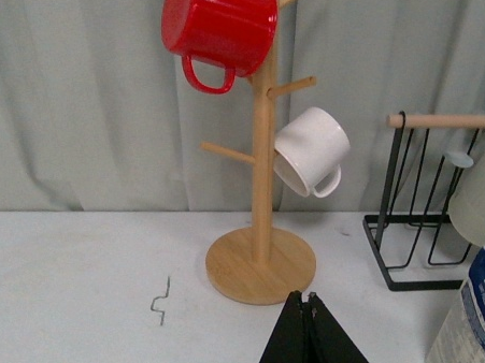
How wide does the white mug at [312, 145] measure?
0.085 meters
